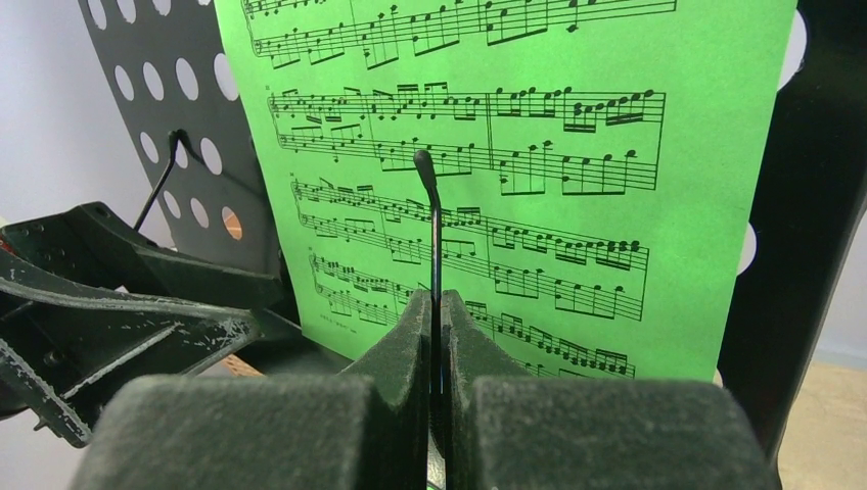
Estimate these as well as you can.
### Is the closest approach of the TCP's axis to the green page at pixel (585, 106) within 1 inch? Write 1 for yes and 0 for no.
0

### Along the line the hand is pointing, how far ahead of the fingertips does the green page lie?
1.3 inches.

